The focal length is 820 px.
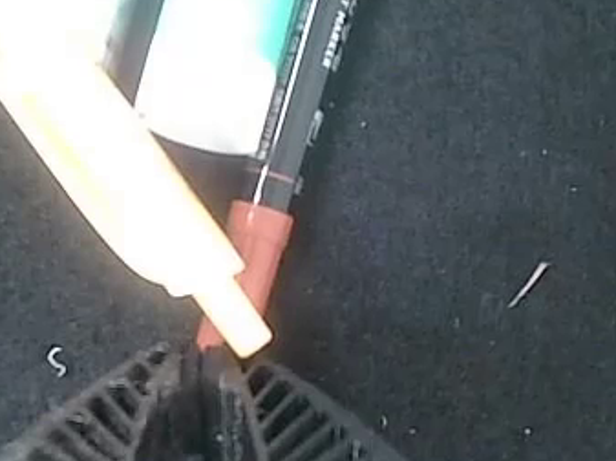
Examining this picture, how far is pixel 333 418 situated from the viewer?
0.110 m

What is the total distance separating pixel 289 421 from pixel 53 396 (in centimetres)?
4.5

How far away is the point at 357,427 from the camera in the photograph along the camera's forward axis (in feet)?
0.355

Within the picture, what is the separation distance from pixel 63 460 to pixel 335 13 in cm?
8.2

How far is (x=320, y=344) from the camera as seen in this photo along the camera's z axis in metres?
0.139

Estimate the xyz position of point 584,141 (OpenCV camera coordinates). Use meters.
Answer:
(0.048, -0.015, 0.145)

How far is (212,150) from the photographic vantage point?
0.448 feet

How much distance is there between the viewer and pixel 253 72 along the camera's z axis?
0.136m

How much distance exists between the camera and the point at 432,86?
0.470ft

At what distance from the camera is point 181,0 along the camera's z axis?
0.136m

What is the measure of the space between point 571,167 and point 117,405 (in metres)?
0.086

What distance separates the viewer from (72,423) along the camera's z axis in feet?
0.354

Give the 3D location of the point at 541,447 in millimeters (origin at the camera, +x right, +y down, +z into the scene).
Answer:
(40, 37, 140)

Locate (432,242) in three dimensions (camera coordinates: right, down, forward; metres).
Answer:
(0.021, 0.002, 0.142)

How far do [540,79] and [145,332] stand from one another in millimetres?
81

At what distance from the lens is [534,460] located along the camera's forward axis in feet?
0.458

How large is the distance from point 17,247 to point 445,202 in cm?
7.3

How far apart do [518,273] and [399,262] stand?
21 millimetres
